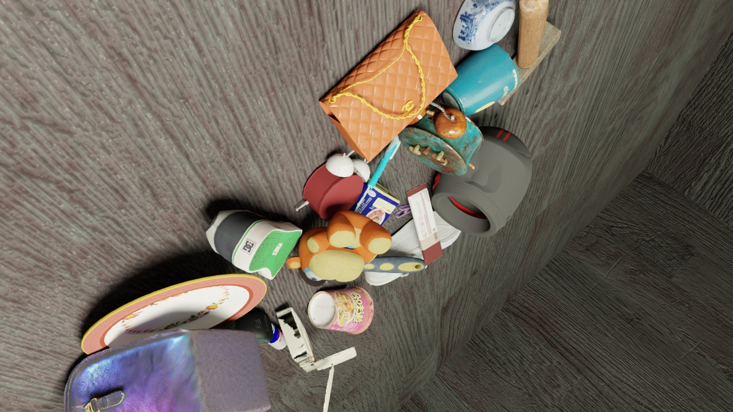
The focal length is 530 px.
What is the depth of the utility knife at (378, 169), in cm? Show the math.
Edges: (398, 137), (355, 211)
Actual size across the view ≈ 13.0 cm
Size in the image = √((398 − 355)² + (211 − 137)²) = 86 px
Depth = focal length × actual size ÷ size in the image = 530 × 13.0 ÷ 86 = 80.1 cm
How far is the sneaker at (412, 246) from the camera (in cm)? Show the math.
Edges: (364, 279), (446, 222)
Actual size across the view ≈ 21.2 cm
Size in the image = √((446 − 364)² + (279 − 222)²) = 100 px
Depth = focal length × actual size ÷ size in the image = 530 × 21.2 ÷ 100 = 112.4 cm
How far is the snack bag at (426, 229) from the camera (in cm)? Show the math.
Edges: (415, 187), (433, 261)
Actual size across the view ≈ 15.1 cm
Size in the image = √((433 − 415)² + (261 − 187)²) = 76 px
Depth = focal length × actual size ÷ size in the image = 530 × 15.1 ÷ 76 = 105.3 cm
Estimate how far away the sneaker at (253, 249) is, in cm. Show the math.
Edges: (213, 219), (288, 257)
Actual size across the view ≈ 11.3 cm
Size in the image = √((288 − 213)² + (257 − 219)²) = 84 px
Depth = focal length × actual size ÷ size in the image = 530 × 11.3 ÷ 84 = 71.3 cm
